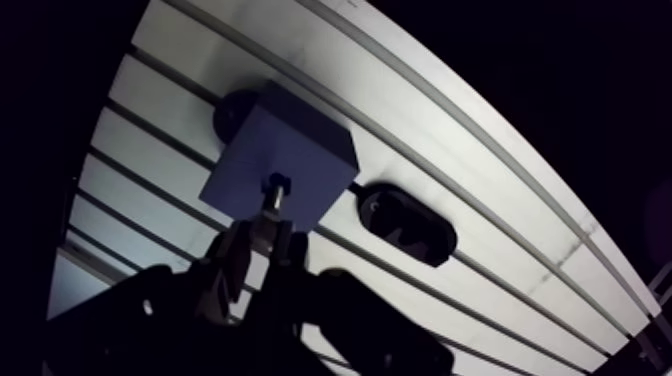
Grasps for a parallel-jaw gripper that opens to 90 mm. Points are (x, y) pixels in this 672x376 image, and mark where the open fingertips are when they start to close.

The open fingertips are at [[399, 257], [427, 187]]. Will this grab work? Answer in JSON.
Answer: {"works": true}

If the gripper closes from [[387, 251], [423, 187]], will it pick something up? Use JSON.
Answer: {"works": true}

